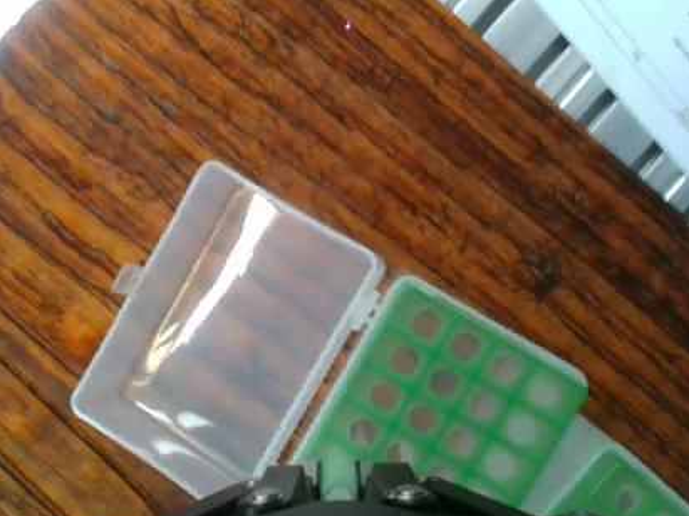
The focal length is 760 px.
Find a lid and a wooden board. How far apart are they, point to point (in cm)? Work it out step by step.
Lid: at (252, 288), depth ≈ 42.6 cm
Wooden board: at (307, 77), depth ≈ 41.9 cm
Offset across the image ≈ 12.1 cm
Depth offset = 42.6 − 41.9 = 0.7 cm
Total distance = √(offset across the image² + depth offset²) = √(12.1² + 0.7²) = 12.1 cm
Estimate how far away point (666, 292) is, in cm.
43.3
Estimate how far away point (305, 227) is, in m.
0.425
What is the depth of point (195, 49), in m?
0.417
